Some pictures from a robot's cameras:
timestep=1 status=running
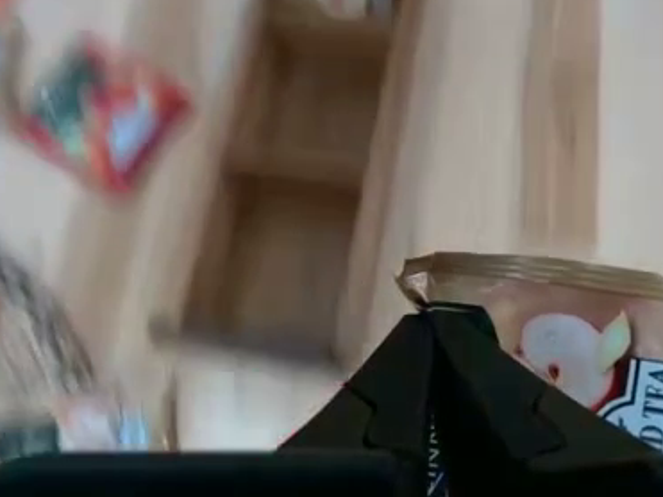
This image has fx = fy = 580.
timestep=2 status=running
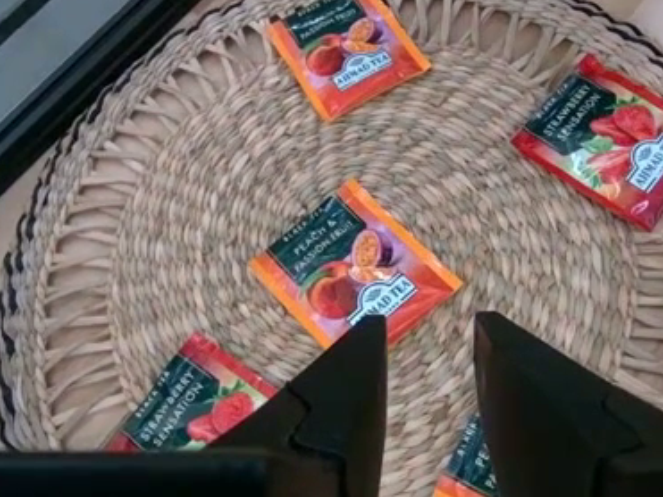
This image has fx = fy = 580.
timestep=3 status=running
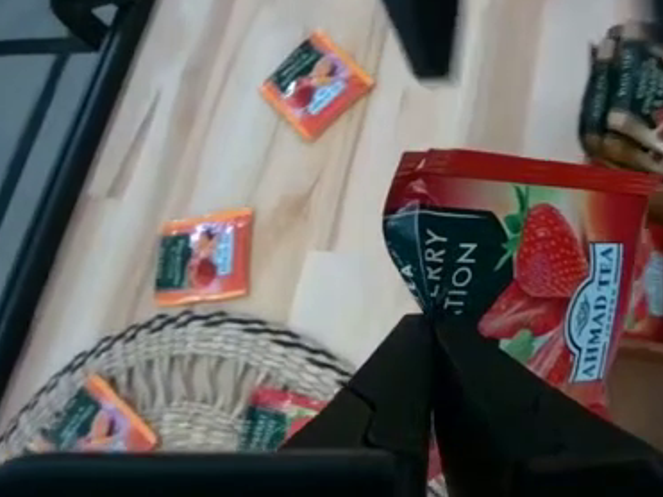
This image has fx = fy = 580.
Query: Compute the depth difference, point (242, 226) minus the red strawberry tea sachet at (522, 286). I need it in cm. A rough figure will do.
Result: 30
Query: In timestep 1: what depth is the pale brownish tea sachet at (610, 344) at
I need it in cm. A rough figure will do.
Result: 10
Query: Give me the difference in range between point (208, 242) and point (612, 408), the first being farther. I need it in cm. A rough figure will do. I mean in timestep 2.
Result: 23
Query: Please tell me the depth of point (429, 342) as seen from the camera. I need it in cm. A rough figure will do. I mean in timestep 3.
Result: 9
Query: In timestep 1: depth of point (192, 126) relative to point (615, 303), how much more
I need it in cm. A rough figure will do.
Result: 20
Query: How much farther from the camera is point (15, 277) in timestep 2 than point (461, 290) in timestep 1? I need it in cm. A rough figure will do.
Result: 20
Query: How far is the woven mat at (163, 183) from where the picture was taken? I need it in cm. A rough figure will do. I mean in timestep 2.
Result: 31
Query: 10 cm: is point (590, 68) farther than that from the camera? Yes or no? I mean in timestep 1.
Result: yes
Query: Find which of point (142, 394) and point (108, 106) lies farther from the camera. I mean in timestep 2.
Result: point (108, 106)
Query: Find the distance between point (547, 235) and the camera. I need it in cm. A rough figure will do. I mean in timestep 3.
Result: 11
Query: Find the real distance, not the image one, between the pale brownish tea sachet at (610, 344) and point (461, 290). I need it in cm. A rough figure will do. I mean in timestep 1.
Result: 3
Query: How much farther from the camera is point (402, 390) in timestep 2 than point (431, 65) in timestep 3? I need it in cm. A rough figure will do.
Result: 12
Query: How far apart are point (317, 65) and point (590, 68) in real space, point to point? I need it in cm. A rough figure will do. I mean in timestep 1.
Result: 14
